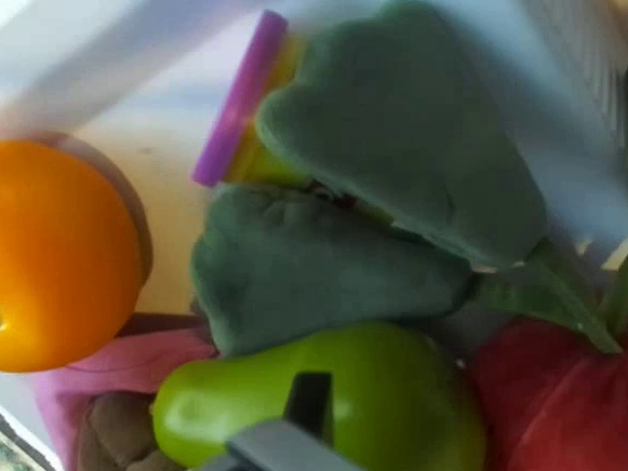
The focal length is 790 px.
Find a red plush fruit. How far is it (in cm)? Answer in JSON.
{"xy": [599, 426], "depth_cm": 20.7}
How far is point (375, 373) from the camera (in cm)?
20.8
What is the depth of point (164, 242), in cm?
28.1
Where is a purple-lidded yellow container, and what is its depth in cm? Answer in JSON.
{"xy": [249, 107], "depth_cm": 19.2}
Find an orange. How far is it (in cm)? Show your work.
Pixel: (13, 256)
Edge pixels: (17, 139), (17, 373)
Apparent size = 373 - 139 = 234 px
True size ≈ 7.3 cm
Depth = focal length × true size / apparent size = 790 × 7.3 / 234 = 24.6 cm
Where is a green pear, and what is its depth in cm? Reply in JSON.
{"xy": [351, 403], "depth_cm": 20.4}
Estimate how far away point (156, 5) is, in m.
0.227
